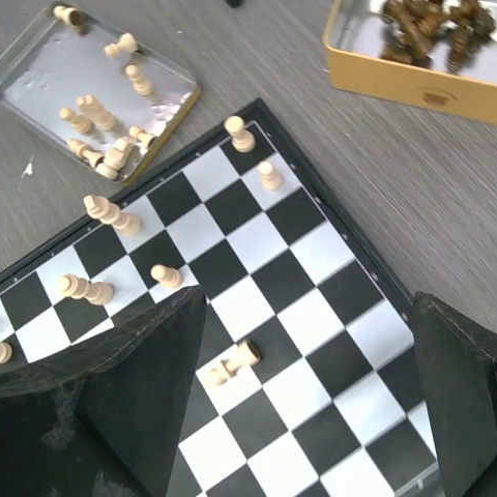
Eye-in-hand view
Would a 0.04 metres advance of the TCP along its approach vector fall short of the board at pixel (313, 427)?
No.

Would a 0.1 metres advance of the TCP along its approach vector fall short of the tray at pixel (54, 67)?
Yes.

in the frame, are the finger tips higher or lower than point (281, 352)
Higher.

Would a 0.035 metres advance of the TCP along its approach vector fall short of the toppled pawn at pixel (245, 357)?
Yes.

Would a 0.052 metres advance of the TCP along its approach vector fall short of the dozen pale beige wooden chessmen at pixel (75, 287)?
Yes.

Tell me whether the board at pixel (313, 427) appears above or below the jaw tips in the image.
Below.

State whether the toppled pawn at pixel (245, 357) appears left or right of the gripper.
left

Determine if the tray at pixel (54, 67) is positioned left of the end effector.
Yes.

